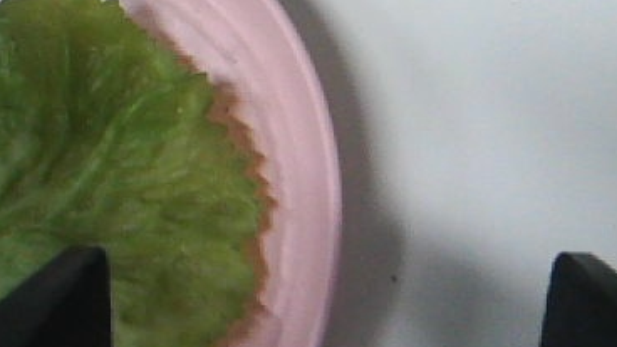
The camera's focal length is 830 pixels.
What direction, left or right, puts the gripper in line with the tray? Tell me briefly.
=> I'd say right.
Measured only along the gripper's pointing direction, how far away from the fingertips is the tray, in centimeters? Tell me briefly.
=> Estimated 10.8 cm.
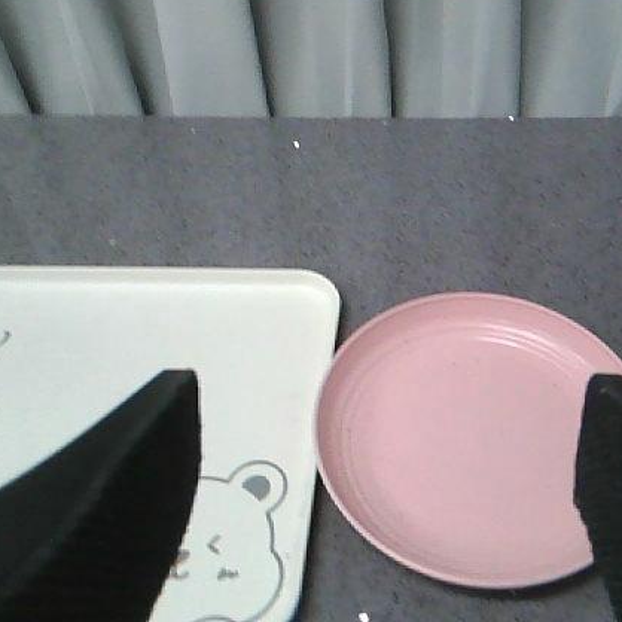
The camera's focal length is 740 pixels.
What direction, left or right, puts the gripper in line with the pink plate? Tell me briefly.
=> I'd say right.
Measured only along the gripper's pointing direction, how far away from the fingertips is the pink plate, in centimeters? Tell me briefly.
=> Estimated 29.5 cm.
